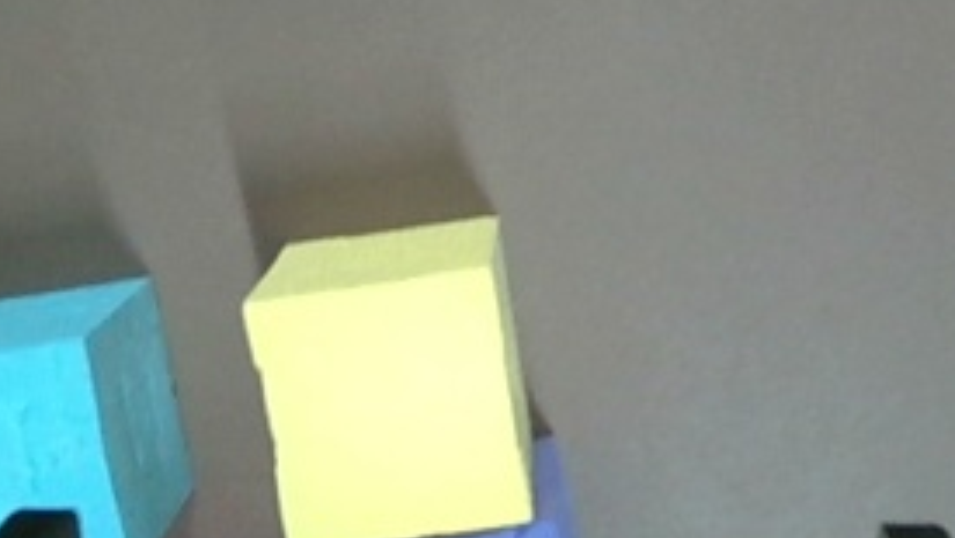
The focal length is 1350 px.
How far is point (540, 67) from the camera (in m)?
0.368
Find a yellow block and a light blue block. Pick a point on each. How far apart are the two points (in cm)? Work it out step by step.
Yellow block: at (383, 338), depth ~ 31.1 cm
Light blue block: at (36, 400), depth ~ 31.3 cm
Offset in the image plane ~ 8.3 cm
Depth offset = 31.3 - 31.1 = 0.2 cm
Distance = sqrt(offset in the image plane**2 + depth offset**2) = sqrt(8.3**2 + 0.2**2) = 8.3 cm
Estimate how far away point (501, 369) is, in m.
0.312
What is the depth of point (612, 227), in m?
0.372
